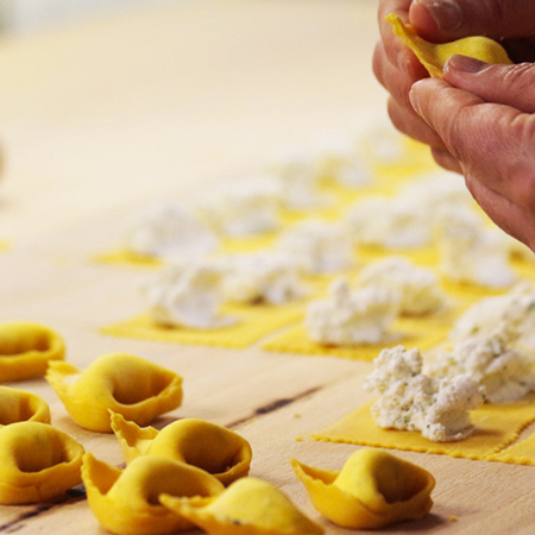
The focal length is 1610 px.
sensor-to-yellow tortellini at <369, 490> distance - 17.6 in
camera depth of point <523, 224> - 18.9 in
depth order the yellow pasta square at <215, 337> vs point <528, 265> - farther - point <528, 265>
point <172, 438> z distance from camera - 18.5 in
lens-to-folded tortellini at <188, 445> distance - 18.5 in
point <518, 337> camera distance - 22.4 in
